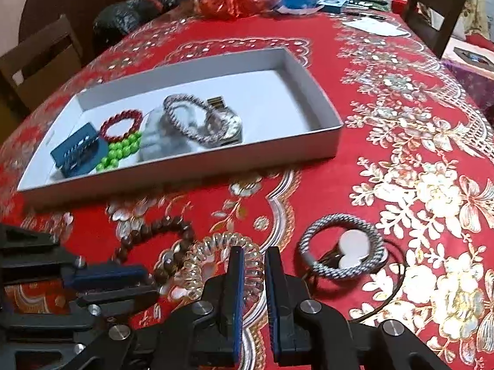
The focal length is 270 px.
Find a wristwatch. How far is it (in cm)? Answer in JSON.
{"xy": [232, 121], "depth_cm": 25.9}
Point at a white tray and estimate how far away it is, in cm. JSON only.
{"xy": [288, 115], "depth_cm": 28.9}
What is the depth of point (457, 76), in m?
1.175
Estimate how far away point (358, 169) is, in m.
0.227
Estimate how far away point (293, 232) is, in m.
0.193
